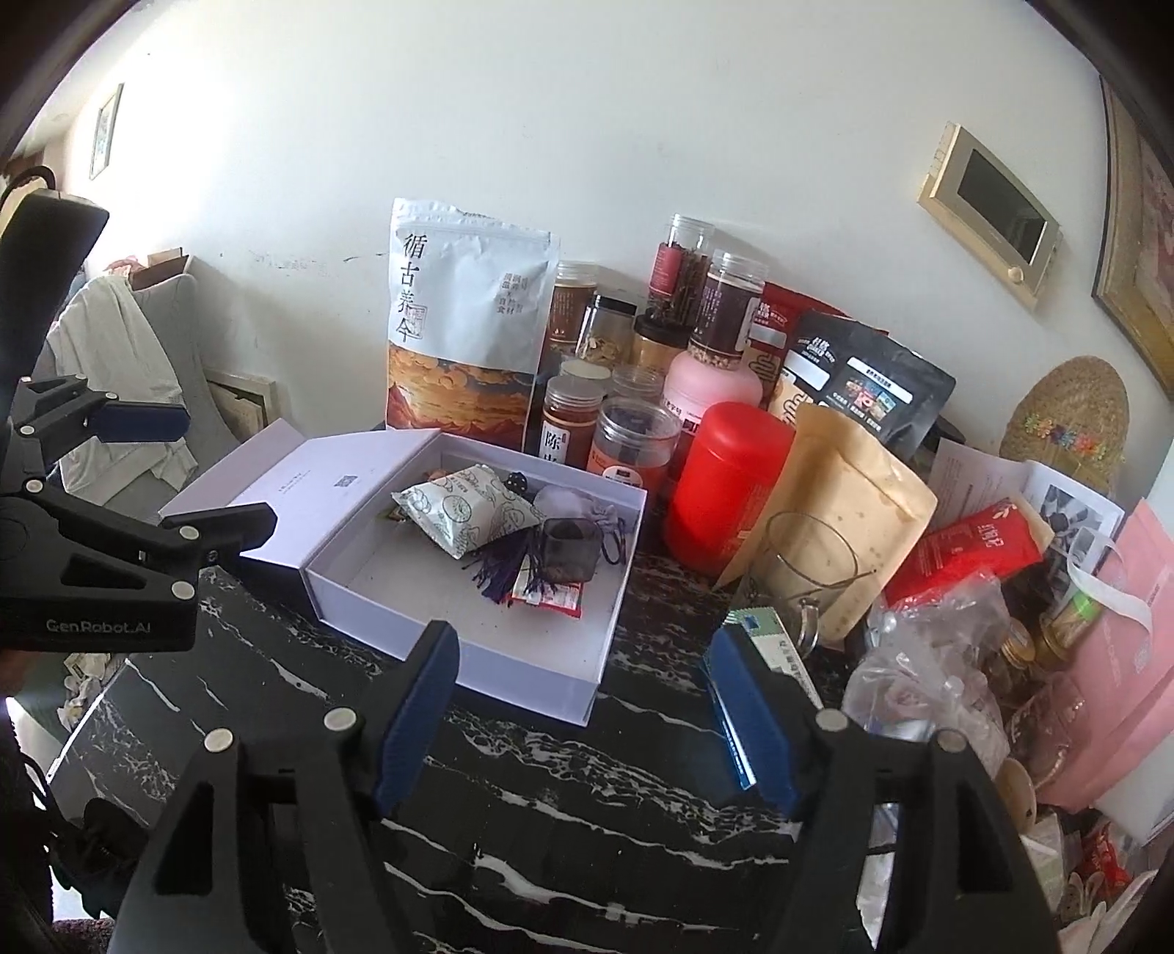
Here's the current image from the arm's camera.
Carrying the red sachet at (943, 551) to the red canister means a horizontal move to the left in the frame.
If the robot picked up the white box at (376, 577), it would carry it to the red canister by moving it to the right in the frame.
In this picture, the white patterned pouch is positioned, with respect to the red canister, to the left.
